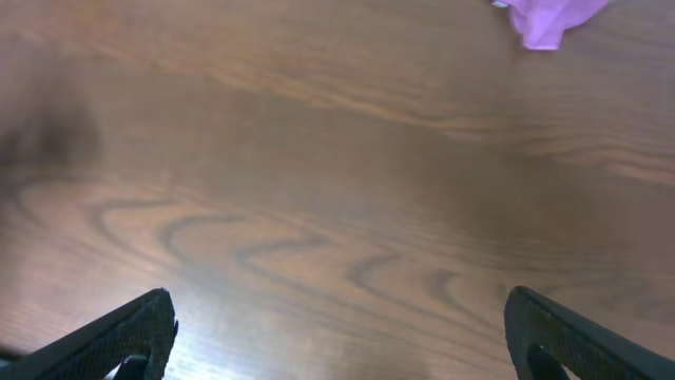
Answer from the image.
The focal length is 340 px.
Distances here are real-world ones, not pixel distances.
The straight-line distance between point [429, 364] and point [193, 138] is 15.8 inches.
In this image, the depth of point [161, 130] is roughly 18.2 inches.
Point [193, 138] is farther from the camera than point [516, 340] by 14.5 inches.
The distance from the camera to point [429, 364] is 14.7 inches.
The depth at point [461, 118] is 18.7 inches.
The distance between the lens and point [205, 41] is 20.2 inches.
